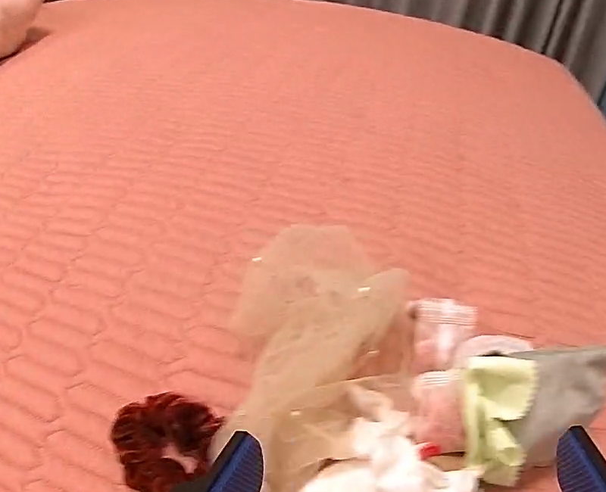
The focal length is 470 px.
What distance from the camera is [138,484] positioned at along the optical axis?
230mm

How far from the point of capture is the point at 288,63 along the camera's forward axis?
0.77 metres

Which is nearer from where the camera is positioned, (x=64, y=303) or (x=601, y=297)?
(x=64, y=303)

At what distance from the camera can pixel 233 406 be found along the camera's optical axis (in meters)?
0.28

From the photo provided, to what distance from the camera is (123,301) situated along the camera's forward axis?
0.34 meters

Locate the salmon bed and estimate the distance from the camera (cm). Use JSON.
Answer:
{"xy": [173, 179], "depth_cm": 47.1}

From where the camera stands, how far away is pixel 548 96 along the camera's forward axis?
817 mm

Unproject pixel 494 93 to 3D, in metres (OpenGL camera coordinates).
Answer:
(0.331, 0.287, -0.764)

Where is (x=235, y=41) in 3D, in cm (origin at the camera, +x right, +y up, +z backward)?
(-15.0, 40.6, -86.1)

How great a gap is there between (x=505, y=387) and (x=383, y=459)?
7.7 centimetres

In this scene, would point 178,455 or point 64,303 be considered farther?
point 64,303

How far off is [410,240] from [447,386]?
0.648 feet

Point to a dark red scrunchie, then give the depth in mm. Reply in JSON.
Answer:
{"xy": [162, 437], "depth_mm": 247}

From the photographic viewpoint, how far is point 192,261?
379 millimetres

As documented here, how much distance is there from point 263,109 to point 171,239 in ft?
0.92

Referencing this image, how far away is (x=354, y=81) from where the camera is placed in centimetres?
71.6

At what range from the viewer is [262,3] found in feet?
3.82

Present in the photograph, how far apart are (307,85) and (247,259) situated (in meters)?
0.40

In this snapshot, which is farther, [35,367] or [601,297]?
[601,297]
